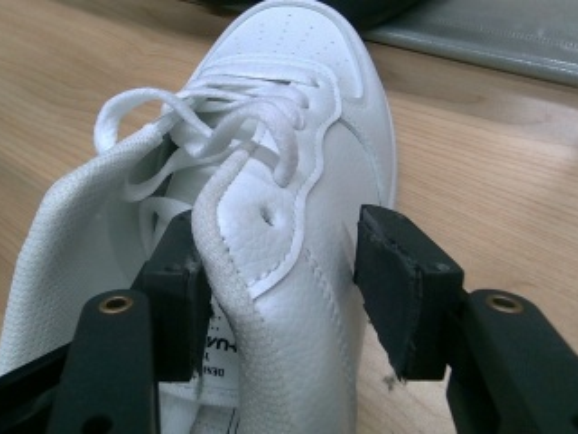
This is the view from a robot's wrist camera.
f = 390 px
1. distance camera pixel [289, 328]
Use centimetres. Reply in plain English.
Relative to the camera, pixel [289, 328] sits at a depth of 7.5 cm.
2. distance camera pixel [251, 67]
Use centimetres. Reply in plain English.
Relative to the camera, pixel [251, 67] sits at a depth of 14.2 cm.
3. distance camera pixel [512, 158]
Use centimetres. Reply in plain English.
Relative to the camera, pixel [512, 158] sits at a depth of 20.4 cm.
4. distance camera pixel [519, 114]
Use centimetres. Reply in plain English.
Relative to the camera, pixel [519, 114] sits at a depth of 21.8 cm.
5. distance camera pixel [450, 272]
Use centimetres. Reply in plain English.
Relative to the camera, pixel [450, 272] sits at a depth of 7.2 cm.
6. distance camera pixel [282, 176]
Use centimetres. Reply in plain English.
Relative to the camera, pixel [282, 176] sits at a depth of 9.3 cm.
